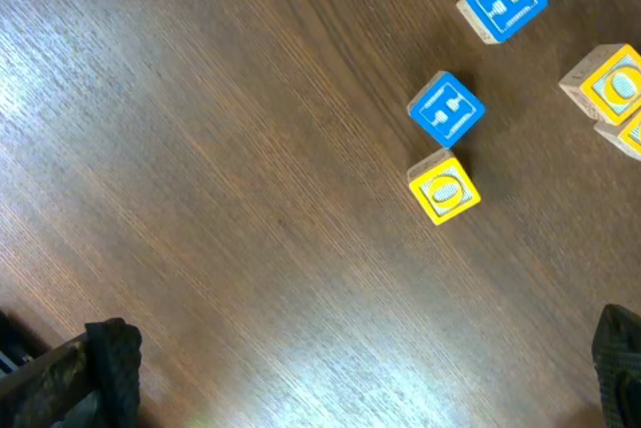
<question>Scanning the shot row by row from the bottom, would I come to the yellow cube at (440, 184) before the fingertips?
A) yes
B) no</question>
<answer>B)</answer>
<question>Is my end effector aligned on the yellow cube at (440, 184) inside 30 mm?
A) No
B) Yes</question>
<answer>A)</answer>
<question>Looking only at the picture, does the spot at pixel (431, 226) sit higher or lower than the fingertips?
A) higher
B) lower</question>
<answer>A)</answer>
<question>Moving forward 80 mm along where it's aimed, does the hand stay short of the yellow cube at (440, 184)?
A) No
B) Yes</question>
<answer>B)</answer>
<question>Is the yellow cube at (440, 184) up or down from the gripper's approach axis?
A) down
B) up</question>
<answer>A)</answer>
